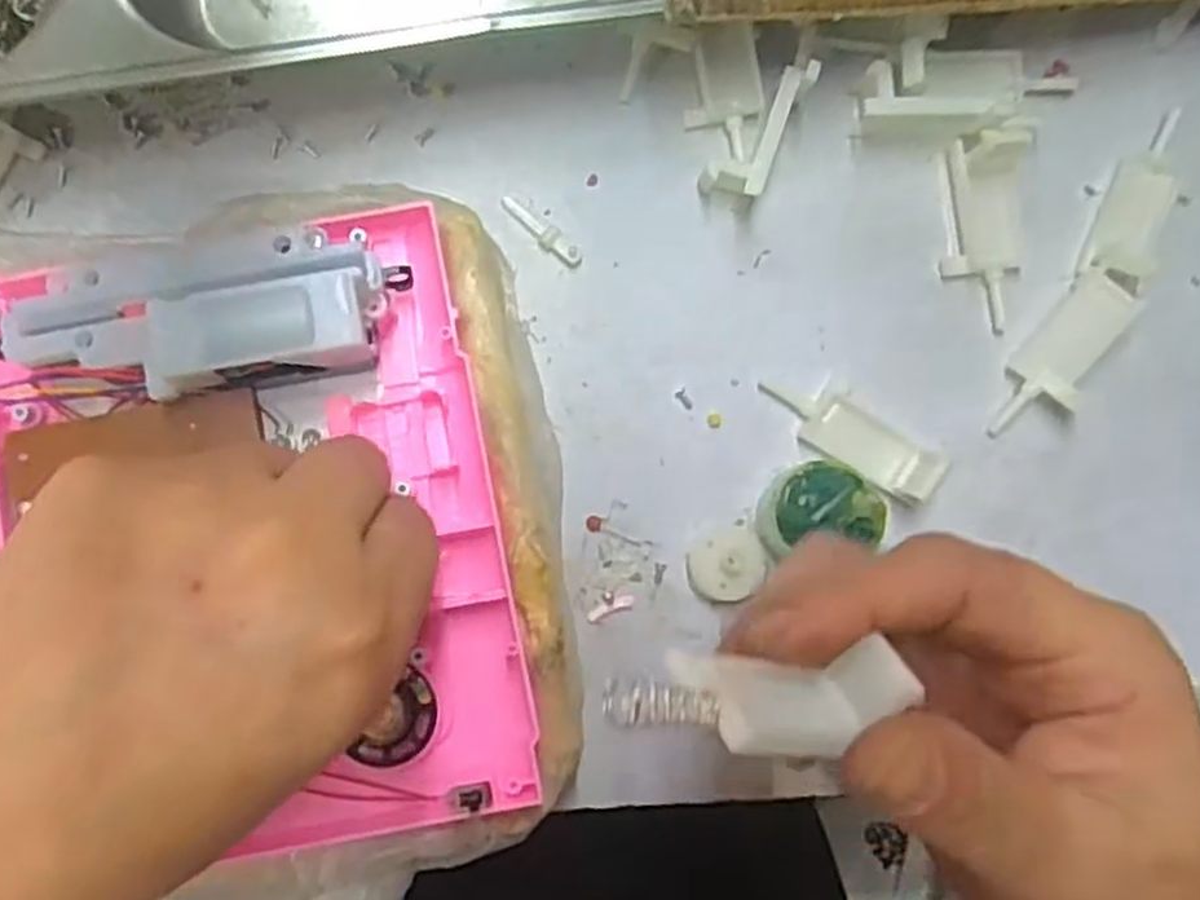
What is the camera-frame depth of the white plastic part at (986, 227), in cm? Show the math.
Opposite edges: (1018, 122), (995, 334)
True size across the line of sight: about 6.6 cm
Size in the image = sqrt((1018 - 995)^2 + (334 - 122)^2) = 213 px
Focal length: about 940 px
Depth = focal length * true size / size in the image = 940 * 6.6 / 213 = 29.1 cm
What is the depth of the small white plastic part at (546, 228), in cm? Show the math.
Opposite edges: (500, 200), (581, 262)
True size across the line of sight: about 3.2 cm
Size in the image = sqrt((581 - 500)^2 + (262 - 200)^2) = 102 px
Depth = focal length * true size / size in the image = 940 * 3.2 / 102 = 29.5 cm
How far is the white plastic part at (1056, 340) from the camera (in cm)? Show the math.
Opposite edges: (1102, 265), (989, 435)
True size across the line of sight: about 6.3 cm
Size in the image = sqrt((1102 - 989)^2 + (435 - 265)^2) = 204 px
Depth = focal length * true size / size in the image = 940 * 6.3 / 204 = 29.0 cm
